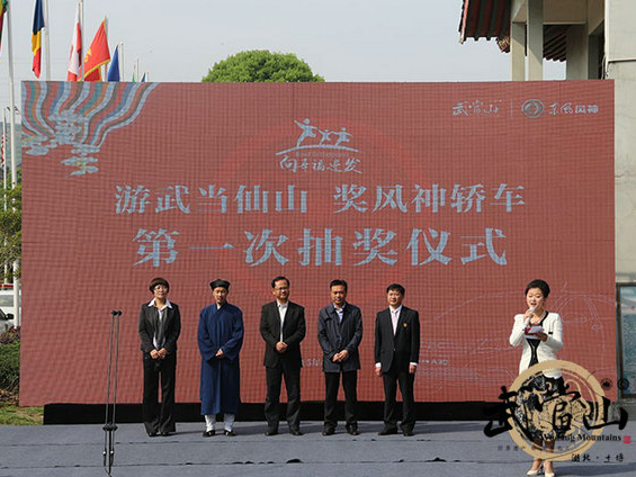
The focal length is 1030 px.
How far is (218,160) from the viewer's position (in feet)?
35.6

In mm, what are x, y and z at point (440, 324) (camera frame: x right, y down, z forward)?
(1281, 899, 10761)

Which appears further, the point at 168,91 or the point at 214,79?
the point at 214,79

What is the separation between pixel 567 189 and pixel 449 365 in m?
2.21

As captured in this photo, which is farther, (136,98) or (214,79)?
(214,79)

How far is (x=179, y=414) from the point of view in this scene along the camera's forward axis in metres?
10.9

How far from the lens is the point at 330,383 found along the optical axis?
10156 millimetres

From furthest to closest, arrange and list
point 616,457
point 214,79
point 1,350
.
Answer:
1. point 214,79
2. point 1,350
3. point 616,457

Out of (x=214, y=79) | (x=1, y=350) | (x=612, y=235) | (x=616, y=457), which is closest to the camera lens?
(x=616, y=457)

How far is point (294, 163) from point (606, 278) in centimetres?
346

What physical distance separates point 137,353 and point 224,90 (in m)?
2.92

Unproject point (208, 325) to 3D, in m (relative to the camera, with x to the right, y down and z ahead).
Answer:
(-1.09, 0.87, 10.29)

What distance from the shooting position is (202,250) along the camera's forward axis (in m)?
10.8

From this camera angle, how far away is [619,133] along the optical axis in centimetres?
1089

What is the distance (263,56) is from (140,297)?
38241 millimetres

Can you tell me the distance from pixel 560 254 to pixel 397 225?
171 cm

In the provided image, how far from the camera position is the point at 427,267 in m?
10.8

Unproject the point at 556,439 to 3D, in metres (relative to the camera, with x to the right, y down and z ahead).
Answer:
(1.81, 1.53, 7.83)

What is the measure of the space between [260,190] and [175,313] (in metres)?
1.61

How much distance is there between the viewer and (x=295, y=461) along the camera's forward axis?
8602mm

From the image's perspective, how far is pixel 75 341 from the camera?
35.4ft

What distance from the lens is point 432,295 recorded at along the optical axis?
10.8 meters

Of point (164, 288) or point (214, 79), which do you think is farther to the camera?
point (214, 79)
